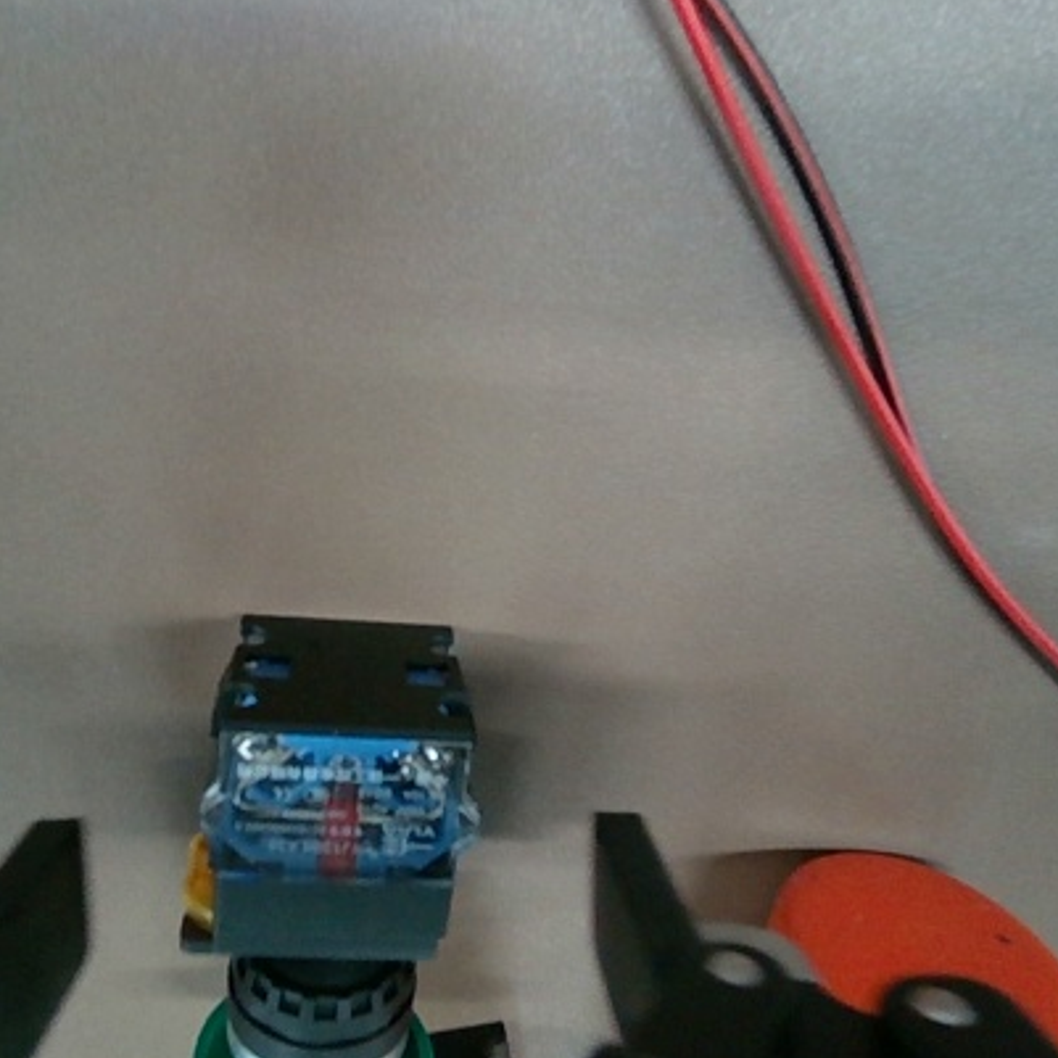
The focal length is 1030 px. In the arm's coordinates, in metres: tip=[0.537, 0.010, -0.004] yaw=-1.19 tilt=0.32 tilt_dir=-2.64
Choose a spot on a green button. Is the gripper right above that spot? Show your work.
Green button: pixel (341, 803)
Spot straight below the gripper: (342, 851)
Gap right in the picture ≈ 0.002 m
Gap up in the picture ≈ 0.028 m
Picture right, in the arm's axes = (cos(yaw), sin(yaw)) = (cos(-1.19), sin(-1.19)) = (0.372, -0.928)
Picture up, in the arm's axes = (-sin(yaw), cos(yaw)) = (0.928, 0.372)
Move = gap right × picture right + gap up × picture up = 0.002 × (0.372, -0.928) + 0.028 × (0.928, 0.372) = (0.027, 0.009) m
Target = tip + move = (0.537, 0.010) + (0.027, 0.009) = (0.564, 0.019) m
Length of the move = √(0.027² + 0.009²) = 0.028 m
Lined up (within 0.02 m)? 0.028 ≥ 0.02, so no
